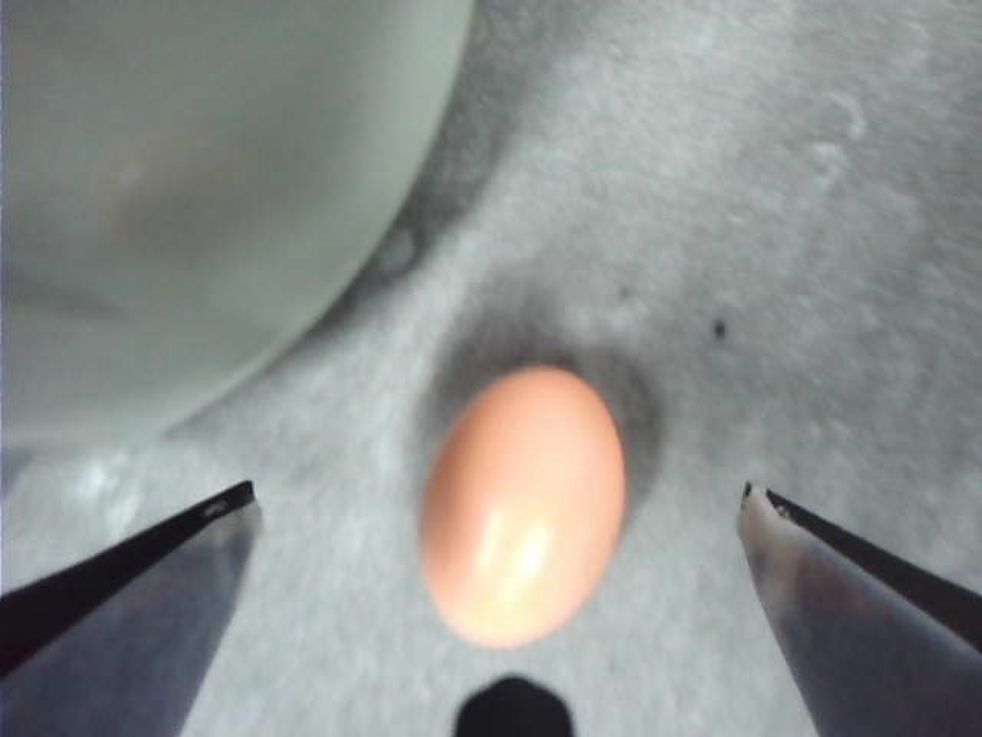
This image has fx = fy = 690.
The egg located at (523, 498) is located 0.8 cm from the end effector's fingertips.
